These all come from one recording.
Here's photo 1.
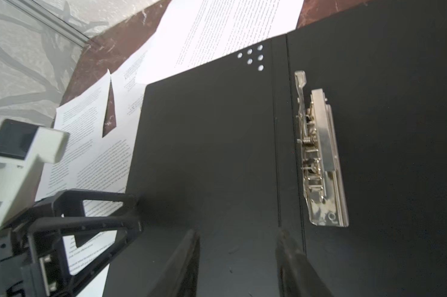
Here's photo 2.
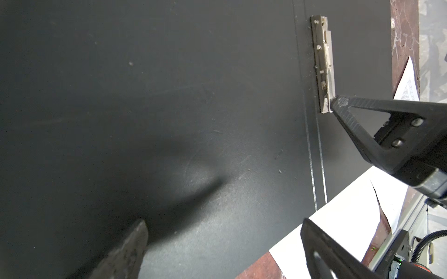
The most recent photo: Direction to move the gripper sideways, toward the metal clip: right.
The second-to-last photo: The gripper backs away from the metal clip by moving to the left.
